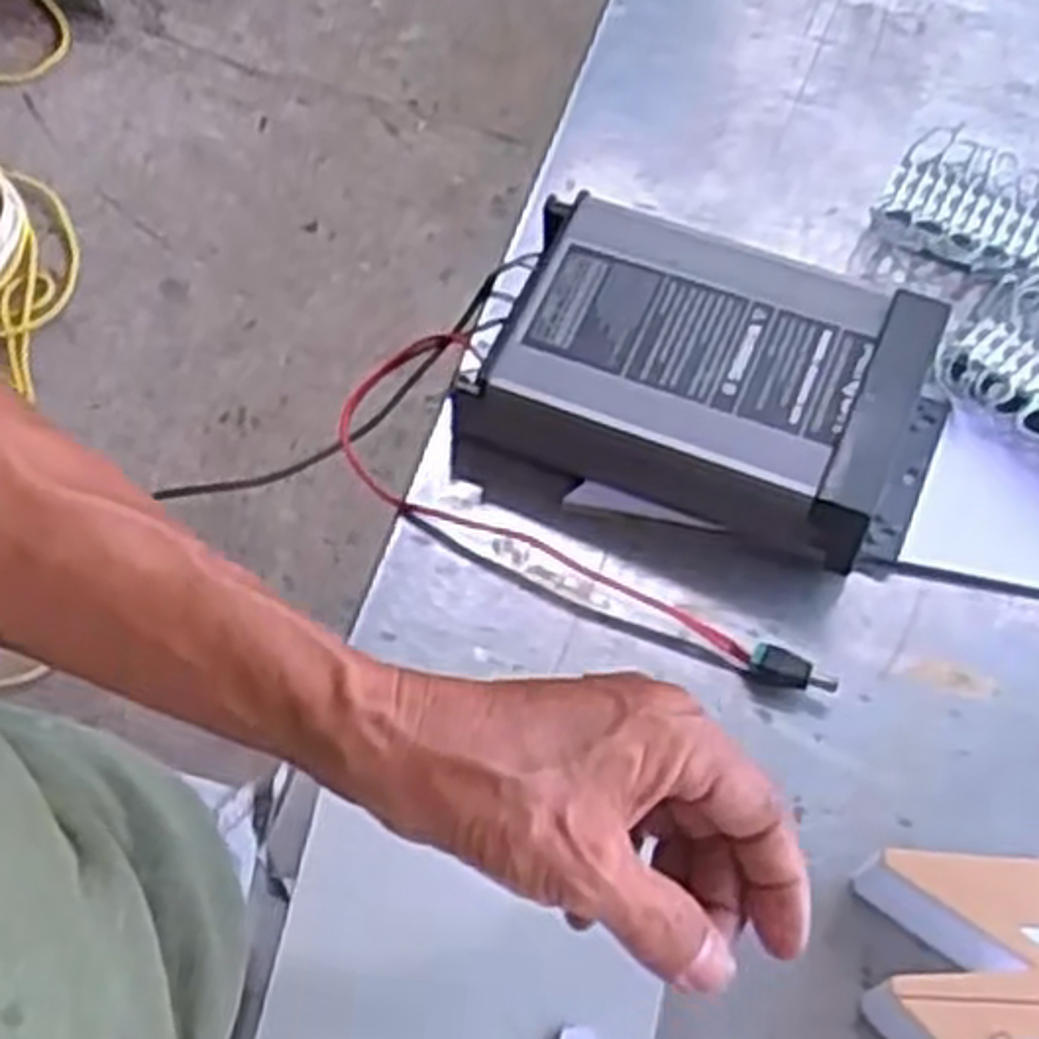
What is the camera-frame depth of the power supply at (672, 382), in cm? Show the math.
Opposite edges: (511, 310), (930, 452)
True size across the view ~ 18.5 cm
Size in the image = sqrt((930 - 511)**2 + (452 - 310)**2) = 442 px
Focal length ~ 1360 px
Distance = focal length * true size / size in the image = 1360 * 18.5 / 442 = 56.9 cm
